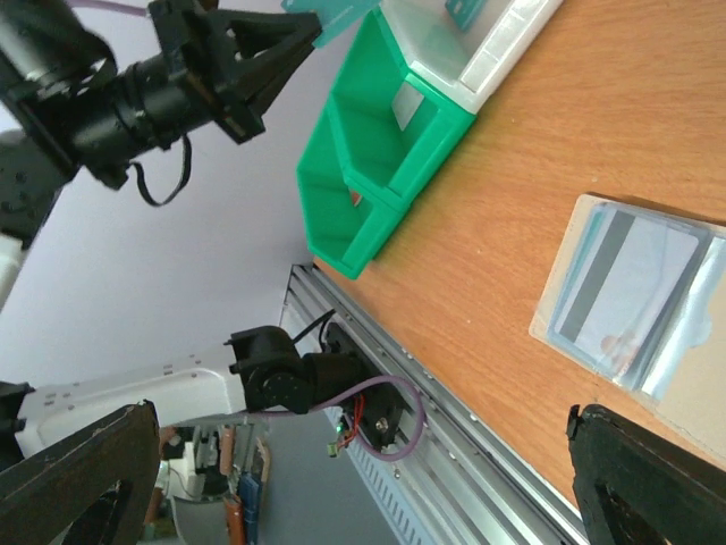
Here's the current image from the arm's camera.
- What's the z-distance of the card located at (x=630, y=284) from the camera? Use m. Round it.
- 0.25 metres
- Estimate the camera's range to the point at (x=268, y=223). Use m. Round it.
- 0.76 metres
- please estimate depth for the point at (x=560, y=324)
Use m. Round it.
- 0.29 metres
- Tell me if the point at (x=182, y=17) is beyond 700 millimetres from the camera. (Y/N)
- N
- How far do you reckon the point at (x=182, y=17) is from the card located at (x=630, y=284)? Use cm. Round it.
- 32 centimetres
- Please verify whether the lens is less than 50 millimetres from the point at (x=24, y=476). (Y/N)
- N
